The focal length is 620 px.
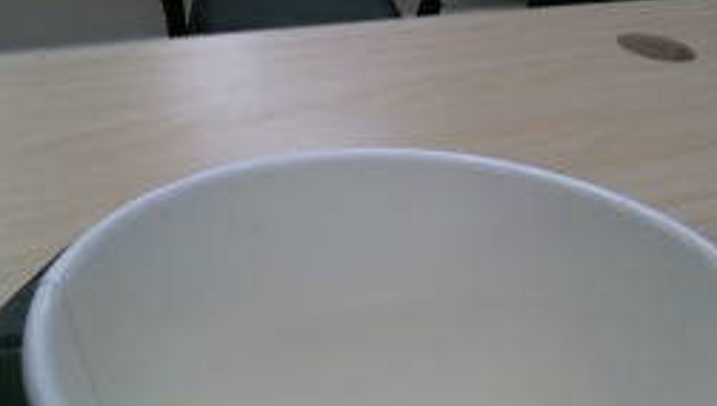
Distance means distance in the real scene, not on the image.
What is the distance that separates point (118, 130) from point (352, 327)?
21.5cm

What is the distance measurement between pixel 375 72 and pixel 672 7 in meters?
0.293

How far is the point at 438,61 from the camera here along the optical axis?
381 millimetres

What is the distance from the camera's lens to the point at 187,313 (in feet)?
0.291

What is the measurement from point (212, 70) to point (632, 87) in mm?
242

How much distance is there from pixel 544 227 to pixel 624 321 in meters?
0.017

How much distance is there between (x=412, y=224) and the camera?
0.102 meters

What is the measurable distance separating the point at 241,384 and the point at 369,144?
0.205 meters

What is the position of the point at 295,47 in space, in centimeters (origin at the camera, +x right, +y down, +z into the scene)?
(-3.9, -9.5, 38.1)

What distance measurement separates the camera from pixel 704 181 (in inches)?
11.52

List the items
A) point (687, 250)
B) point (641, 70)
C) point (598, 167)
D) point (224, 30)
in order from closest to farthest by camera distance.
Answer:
point (687, 250)
point (598, 167)
point (641, 70)
point (224, 30)

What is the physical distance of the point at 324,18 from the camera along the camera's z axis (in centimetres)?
109.6

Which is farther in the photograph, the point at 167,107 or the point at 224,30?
the point at 224,30

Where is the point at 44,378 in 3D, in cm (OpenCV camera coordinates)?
(-3.1, 1.7, 5.7)

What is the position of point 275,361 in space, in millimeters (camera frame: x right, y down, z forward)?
(-14, 26, 99)

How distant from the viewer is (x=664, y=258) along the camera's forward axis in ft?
0.281

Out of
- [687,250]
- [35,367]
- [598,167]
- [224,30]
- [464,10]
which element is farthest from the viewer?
[464,10]

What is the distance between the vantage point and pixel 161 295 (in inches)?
3.35

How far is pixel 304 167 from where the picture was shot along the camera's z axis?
0.098m

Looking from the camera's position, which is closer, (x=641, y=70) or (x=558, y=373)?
(x=558, y=373)

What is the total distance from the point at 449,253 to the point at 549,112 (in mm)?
255

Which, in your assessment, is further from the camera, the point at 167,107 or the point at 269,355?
the point at 167,107

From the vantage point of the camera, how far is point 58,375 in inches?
2.37
